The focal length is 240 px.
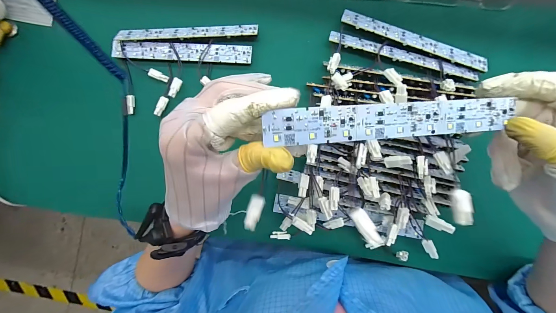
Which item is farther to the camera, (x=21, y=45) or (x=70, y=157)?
(x=70, y=157)

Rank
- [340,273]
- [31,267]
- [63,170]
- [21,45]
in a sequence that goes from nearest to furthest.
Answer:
1. [340,273]
2. [21,45]
3. [63,170]
4. [31,267]

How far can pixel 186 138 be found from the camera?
148 mm

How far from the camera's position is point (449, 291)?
289 mm

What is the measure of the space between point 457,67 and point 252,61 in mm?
267

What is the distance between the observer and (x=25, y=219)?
1.040 m

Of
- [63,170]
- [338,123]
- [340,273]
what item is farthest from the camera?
[63,170]

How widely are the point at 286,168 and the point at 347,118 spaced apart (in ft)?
0.182

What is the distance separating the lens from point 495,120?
0.184 metres

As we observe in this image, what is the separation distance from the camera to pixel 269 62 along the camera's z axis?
335 millimetres

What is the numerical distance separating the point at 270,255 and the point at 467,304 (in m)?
0.237

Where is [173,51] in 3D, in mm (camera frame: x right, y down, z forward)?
(-144, -144, 336)

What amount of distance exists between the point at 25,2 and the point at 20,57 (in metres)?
0.085

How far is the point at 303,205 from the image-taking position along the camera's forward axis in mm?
294

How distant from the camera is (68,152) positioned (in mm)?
495

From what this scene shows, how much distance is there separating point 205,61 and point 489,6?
0.382 metres

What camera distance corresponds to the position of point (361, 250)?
0.318 m

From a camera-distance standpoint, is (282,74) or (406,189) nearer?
(406,189)

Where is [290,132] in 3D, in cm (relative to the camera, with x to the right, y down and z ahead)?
(0.8, -1.5, 15.8)

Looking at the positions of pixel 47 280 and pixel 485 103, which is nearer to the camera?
pixel 485 103

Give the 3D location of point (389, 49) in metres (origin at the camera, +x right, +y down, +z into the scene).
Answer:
(0.145, -0.139, 0.316)

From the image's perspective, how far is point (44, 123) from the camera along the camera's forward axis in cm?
43.9

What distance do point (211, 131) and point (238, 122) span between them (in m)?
0.017
